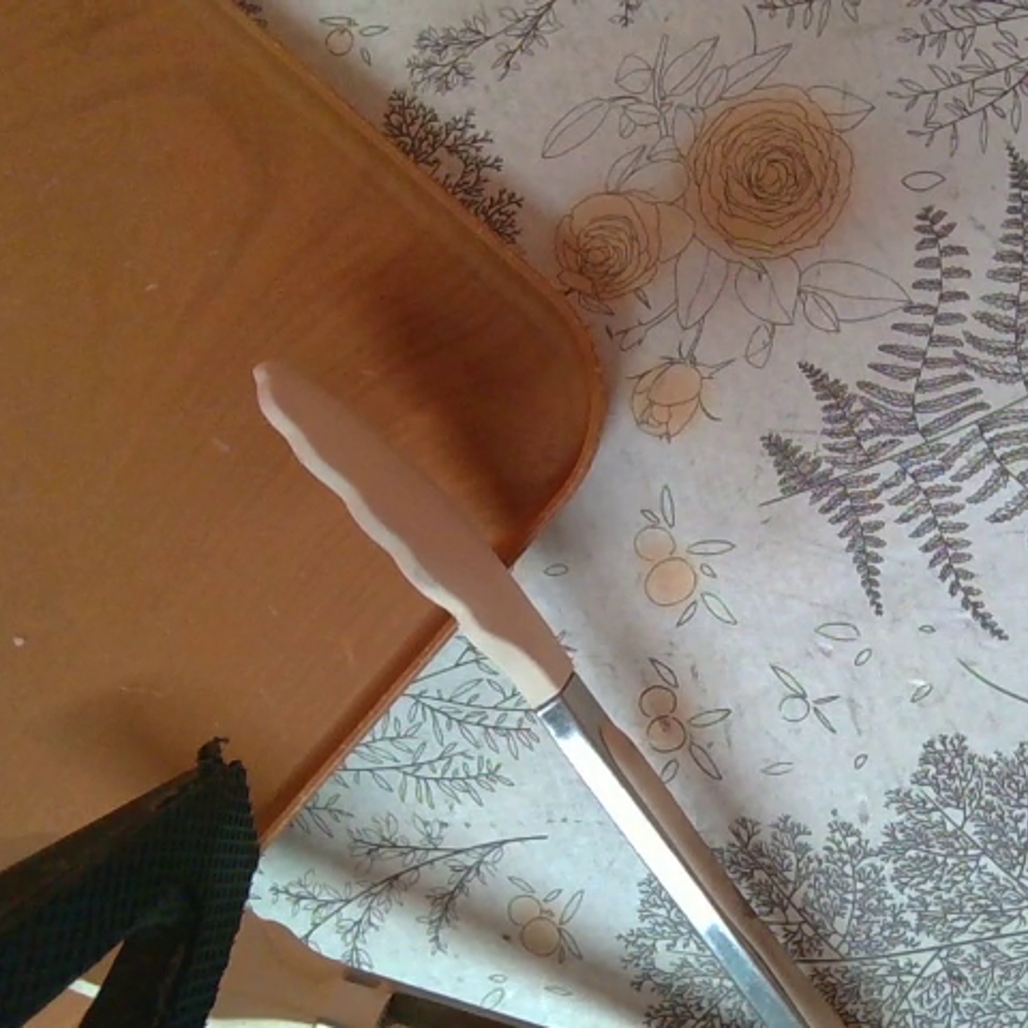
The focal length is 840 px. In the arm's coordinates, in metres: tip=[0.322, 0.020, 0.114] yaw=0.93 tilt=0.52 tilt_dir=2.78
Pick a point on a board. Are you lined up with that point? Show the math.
Board: pixel (155, 322)
Where the gripper would land: (711, 669)
Gap right in the picture ≈ -0.143 m
Gap up in the picture ≈ 0.091 m
Picture right, in the arm's axes = (cos(yaw), sin(yaw)) = (cos(0.93), sin(0.93)) = (0.598, 0.802)
Picture up, in the arm's axes = (-sin(yaw), cos(yaw)) = (-0.802, 0.598)
Move = gap right × picture right + gap up × picture up = -0.143 × (0.598, 0.802) + 0.091 × (-0.802, 0.598) = (-0.158, -0.060) m
New position = tip + move = (0.322, 0.020) + (-0.158, -0.060) = (0.164, -0.040) m
Distance to move = √((-0.158)² + (-0.060)²) = 0.169 m
Lined up (within 0.02 m)? 0.169 ≥ 0.02, so no
